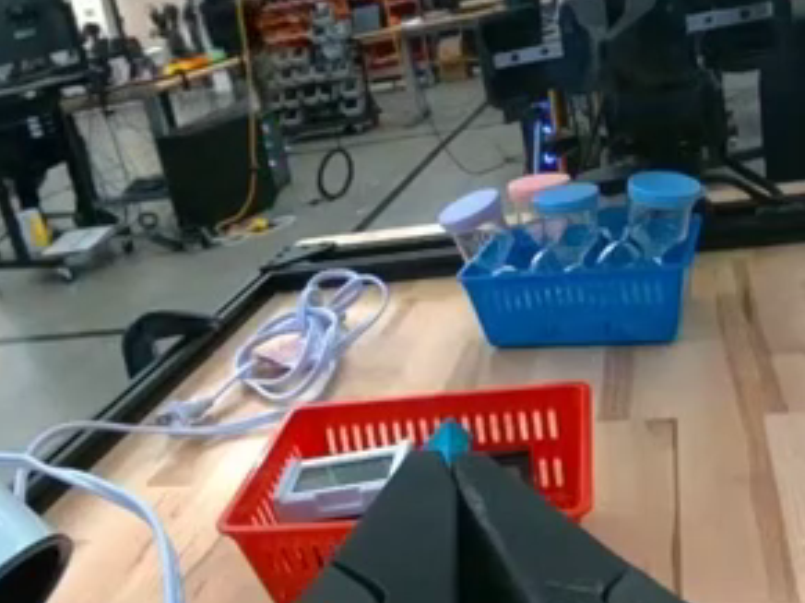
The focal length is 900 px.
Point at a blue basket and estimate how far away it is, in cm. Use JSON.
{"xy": [604, 305], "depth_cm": 58.5}
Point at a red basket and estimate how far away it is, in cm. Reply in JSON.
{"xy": [529, 419], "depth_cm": 43.4}
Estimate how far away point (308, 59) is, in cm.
510.1
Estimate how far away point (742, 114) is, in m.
1.016
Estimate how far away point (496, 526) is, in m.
0.084
